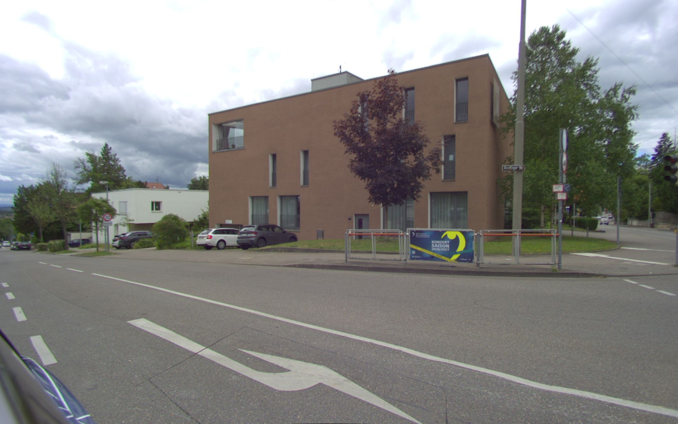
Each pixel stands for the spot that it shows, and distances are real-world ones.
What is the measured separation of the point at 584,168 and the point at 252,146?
22.4 metres

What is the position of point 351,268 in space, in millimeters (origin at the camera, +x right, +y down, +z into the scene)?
(542, 1755, 11071)

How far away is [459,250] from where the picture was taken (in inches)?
396

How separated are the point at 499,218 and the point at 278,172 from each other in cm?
1596

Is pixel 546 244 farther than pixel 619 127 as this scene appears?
No

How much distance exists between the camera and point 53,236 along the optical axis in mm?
66956

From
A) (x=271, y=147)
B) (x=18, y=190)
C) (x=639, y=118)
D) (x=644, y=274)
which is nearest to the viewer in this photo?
(x=644, y=274)

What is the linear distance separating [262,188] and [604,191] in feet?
71.5

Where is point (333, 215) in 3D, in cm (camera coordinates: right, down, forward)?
(-4, 30, 2451)

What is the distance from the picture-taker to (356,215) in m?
23.6

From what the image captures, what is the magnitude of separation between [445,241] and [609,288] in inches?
152

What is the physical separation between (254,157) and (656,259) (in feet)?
81.1

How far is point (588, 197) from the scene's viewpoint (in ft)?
59.8

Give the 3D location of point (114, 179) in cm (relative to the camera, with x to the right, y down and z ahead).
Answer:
(-4956, -693, 7947)

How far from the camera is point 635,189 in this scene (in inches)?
722

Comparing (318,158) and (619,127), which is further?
(318,158)

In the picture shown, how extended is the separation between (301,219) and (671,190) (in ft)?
187

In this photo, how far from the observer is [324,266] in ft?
38.2

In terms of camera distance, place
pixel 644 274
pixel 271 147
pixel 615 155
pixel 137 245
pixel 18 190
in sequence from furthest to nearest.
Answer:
pixel 18 190
pixel 137 245
pixel 271 147
pixel 615 155
pixel 644 274

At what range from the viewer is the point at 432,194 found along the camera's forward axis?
69.7ft

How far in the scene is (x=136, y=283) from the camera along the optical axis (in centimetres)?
982

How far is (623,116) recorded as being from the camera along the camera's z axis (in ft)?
61.0

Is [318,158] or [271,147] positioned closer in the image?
[318,158]
